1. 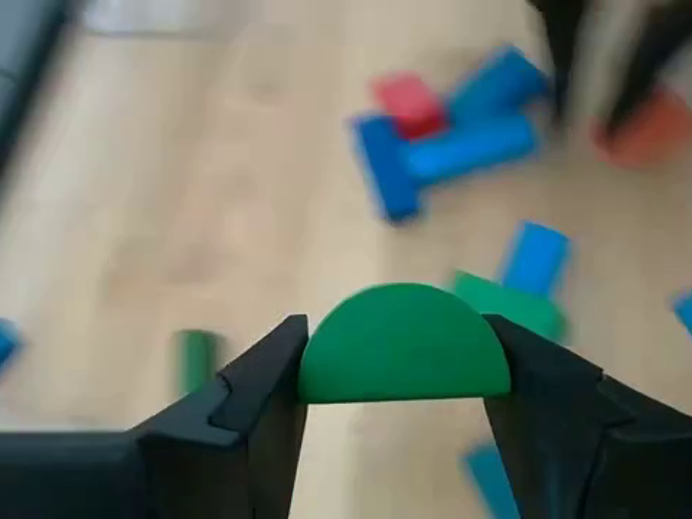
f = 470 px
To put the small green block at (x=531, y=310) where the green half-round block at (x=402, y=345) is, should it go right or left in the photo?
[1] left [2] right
1
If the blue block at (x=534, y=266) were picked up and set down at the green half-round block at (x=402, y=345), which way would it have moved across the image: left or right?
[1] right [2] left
2
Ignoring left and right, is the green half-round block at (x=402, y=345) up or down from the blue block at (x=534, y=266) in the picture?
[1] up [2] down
2
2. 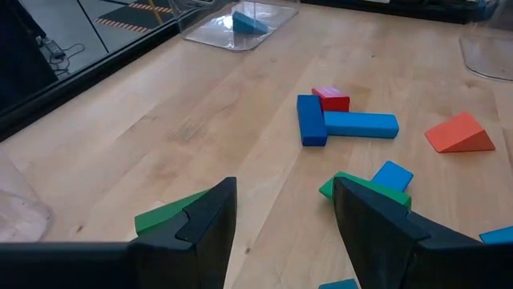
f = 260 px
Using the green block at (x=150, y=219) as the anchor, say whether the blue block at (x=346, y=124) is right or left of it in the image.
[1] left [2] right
2
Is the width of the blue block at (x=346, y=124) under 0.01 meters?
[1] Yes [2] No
2
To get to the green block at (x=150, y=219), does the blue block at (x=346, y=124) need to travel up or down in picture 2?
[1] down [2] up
1
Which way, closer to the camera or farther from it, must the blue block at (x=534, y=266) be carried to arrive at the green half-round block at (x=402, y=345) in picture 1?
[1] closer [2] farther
1
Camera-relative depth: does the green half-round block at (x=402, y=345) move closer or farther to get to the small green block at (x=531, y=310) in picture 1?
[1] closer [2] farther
2
